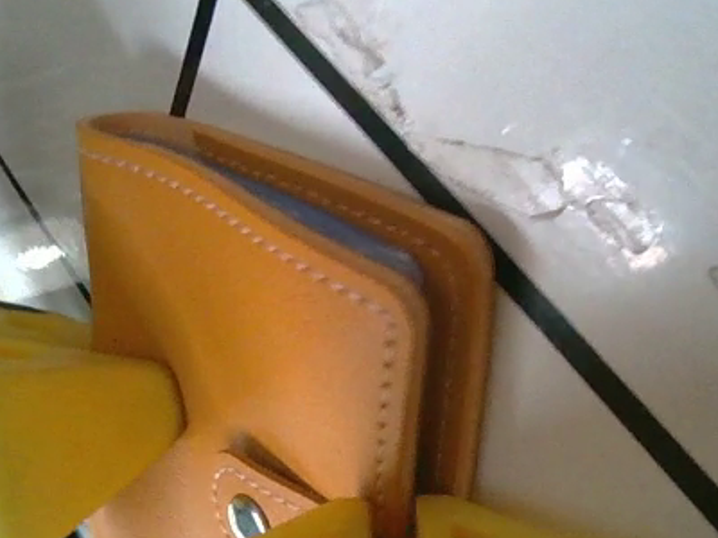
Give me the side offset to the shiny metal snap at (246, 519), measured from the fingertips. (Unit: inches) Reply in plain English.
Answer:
The arm's lateral step to align the jaws with the shiny metal snap at (246, 519) is 0.9 inches left.
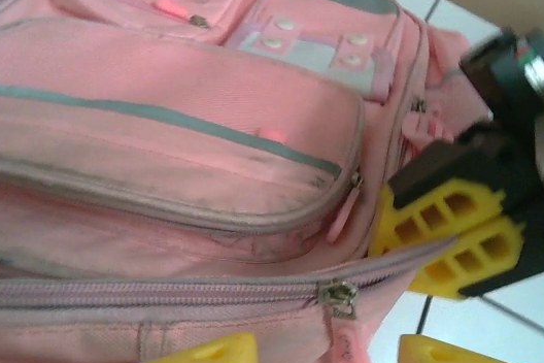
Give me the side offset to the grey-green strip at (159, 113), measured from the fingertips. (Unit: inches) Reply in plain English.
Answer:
The arm's lateral step to align the jaws with the grey-green strip at (159, 113) is 3.1 inches left.
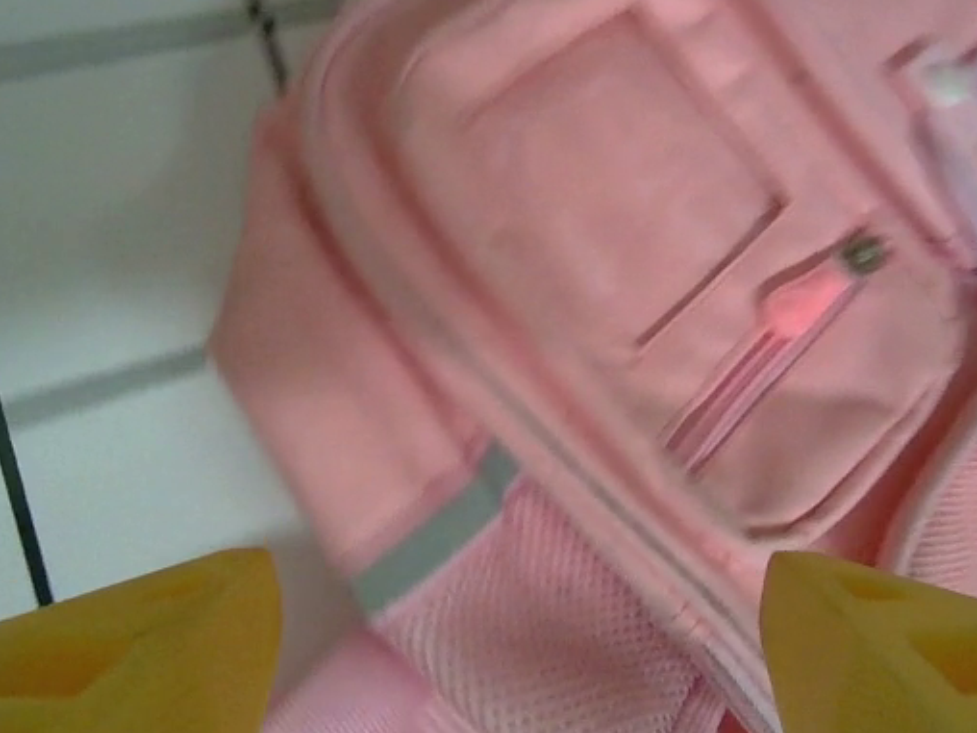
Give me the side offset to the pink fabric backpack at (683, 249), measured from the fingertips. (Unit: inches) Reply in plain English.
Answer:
The arm's lateral step to align the jaws with the pink fabric backpack at (683, 249) is 1.9 inches right.
